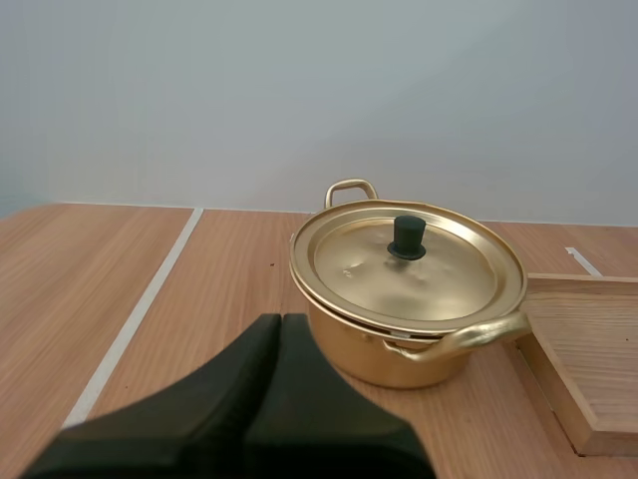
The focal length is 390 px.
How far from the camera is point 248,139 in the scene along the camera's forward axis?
0.45 m

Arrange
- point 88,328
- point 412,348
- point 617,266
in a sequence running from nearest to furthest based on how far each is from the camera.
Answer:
point 412,348 → point 88,328 → point 617,266

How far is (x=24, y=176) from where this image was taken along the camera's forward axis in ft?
1.57

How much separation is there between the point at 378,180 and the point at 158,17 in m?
0.29

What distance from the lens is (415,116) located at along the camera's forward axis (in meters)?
0.44

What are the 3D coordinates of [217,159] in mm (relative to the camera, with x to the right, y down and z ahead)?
(-130, -95, 465)

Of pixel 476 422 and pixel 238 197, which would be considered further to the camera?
pixel 238 197

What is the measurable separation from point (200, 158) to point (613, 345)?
451mm

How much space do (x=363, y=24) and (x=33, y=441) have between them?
429mm

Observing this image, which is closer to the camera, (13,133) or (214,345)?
(214,345)

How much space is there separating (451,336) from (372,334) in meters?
0.04

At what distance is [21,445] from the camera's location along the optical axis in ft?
0.75

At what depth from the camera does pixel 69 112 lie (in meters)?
0.43

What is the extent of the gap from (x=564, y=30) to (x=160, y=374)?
0.49 m

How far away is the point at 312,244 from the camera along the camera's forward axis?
0.30m

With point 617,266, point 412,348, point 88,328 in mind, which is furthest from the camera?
point 617,266

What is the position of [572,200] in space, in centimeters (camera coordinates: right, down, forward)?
(31.6, -4.9, 49.2)

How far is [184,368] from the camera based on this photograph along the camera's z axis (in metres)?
0.28

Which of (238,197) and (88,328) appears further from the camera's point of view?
(238,197)

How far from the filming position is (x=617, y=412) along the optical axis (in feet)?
0.84

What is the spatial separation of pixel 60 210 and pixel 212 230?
0.20 meters

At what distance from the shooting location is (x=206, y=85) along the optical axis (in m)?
0.42

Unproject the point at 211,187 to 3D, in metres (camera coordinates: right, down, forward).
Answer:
(-0.143, -0.064, 0.485)
